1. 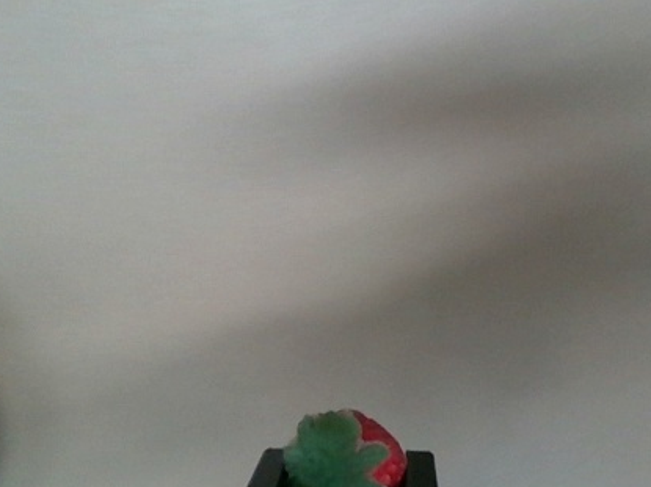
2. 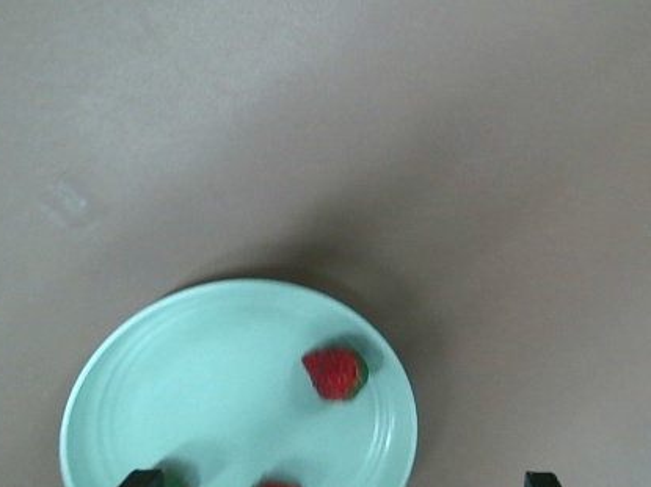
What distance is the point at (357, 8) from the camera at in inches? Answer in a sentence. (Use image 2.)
The scene depth at the point at (357, 8) is 13 inches.
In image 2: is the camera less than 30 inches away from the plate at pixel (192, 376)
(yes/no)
Yes.
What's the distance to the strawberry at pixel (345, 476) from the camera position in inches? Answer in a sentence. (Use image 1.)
The range from the camera to the strawberry at pixel (345, 476) is 5 inches.
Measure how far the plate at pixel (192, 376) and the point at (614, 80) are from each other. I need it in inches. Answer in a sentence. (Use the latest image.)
The distance from the plate at pixel (192, 376) to the point at (614, 80) is 12 inches.
